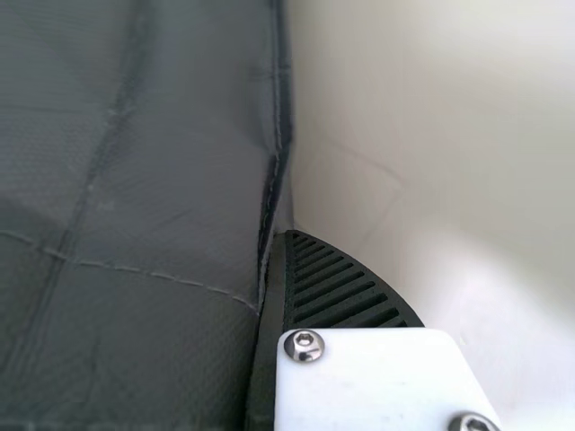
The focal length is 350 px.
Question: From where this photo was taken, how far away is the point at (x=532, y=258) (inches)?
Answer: 5.2

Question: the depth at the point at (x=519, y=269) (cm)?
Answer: 13.4

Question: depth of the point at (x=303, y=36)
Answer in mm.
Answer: 250

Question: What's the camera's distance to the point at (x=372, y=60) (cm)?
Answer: 20.4

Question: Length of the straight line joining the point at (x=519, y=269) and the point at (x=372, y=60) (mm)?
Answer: 137

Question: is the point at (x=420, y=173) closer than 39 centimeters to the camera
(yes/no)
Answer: yes

